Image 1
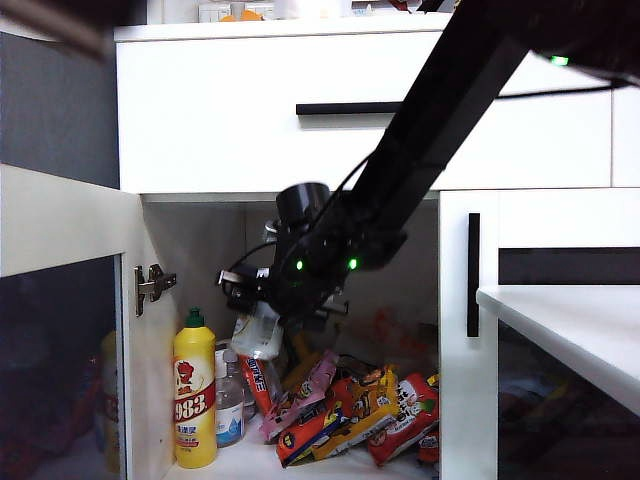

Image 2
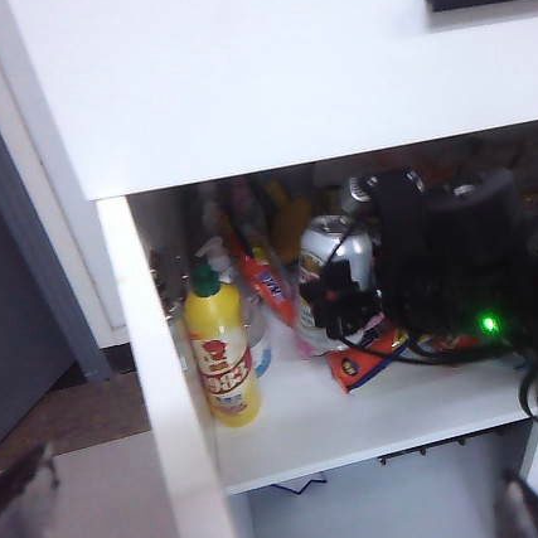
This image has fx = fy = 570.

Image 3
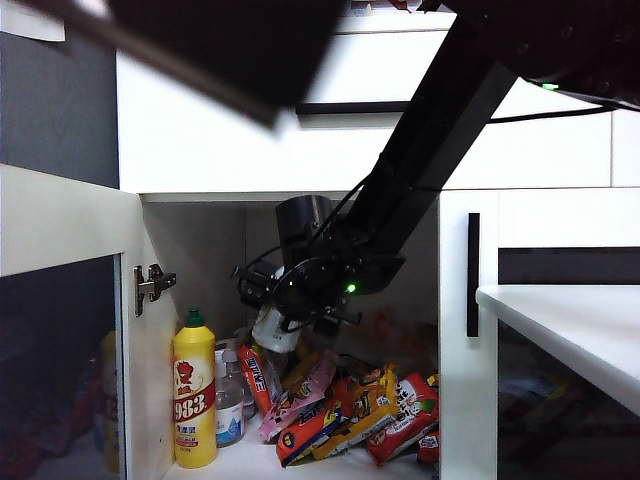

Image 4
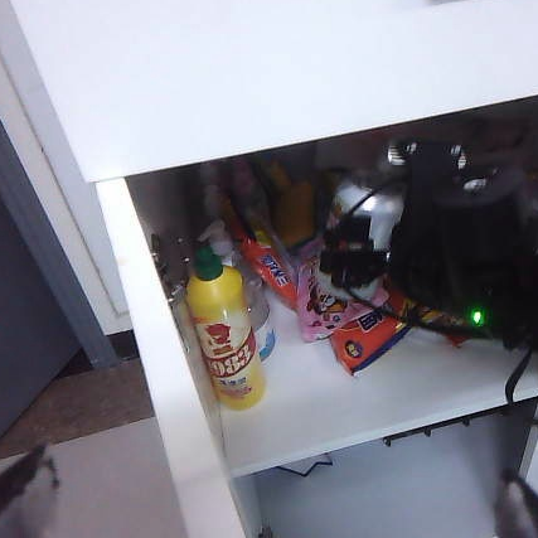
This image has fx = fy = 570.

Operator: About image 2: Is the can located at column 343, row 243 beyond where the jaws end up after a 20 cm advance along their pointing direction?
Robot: Yes.
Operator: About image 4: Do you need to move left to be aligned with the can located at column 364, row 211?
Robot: No.
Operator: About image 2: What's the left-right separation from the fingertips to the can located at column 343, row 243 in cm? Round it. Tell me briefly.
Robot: About 2 cm to the right, I think.
